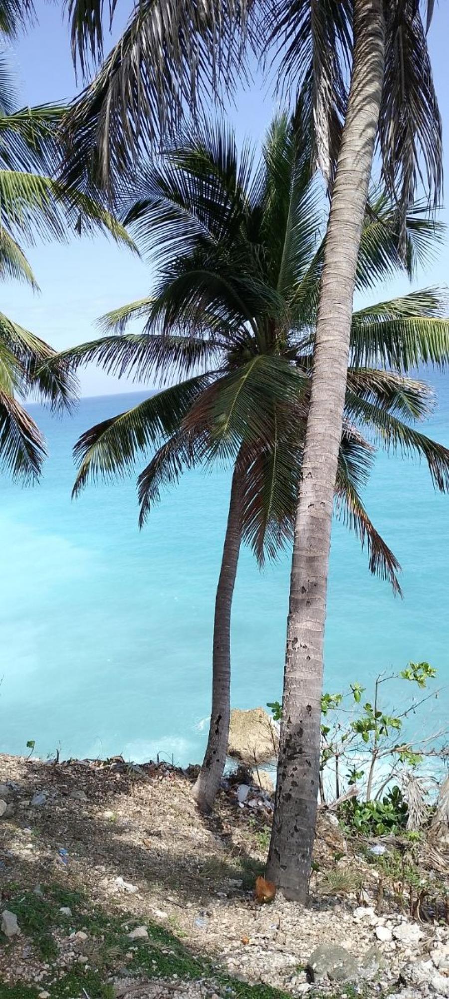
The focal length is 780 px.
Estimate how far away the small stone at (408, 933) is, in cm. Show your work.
Opposite edges: (393, 934), (424, 934)
True span ≈ 21.5 cm
Span in the image = 424 - 393 = 31 px
Depth = focal length * true span / span in the image = 780 * 21.5 / 31 = 541.0 cm
